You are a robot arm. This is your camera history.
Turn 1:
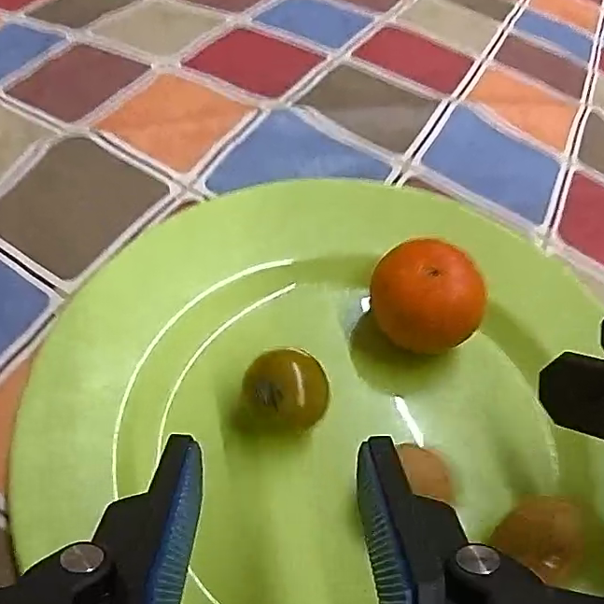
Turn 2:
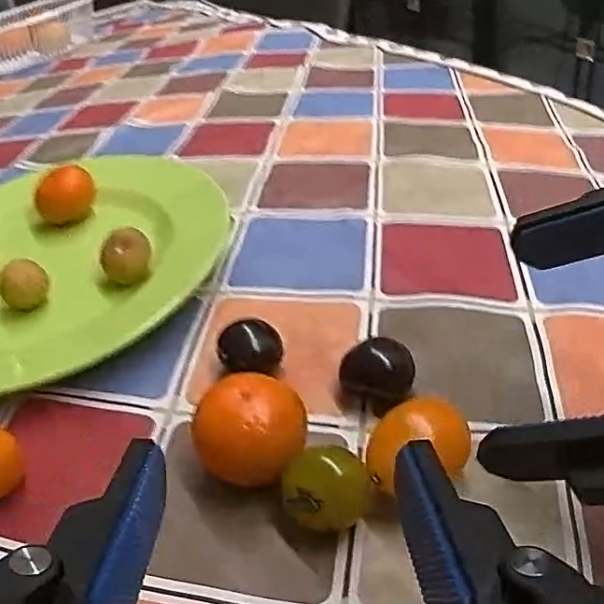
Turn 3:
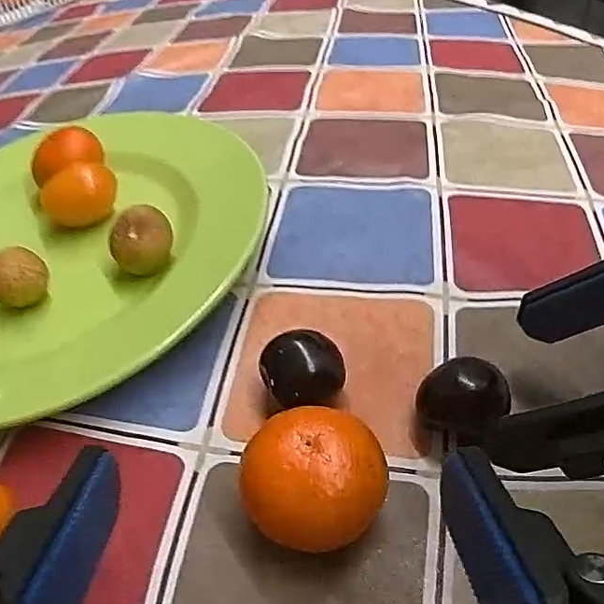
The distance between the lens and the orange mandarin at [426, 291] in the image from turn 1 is 7.2 inches.
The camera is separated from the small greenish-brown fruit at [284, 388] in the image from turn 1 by 6.5 inches.
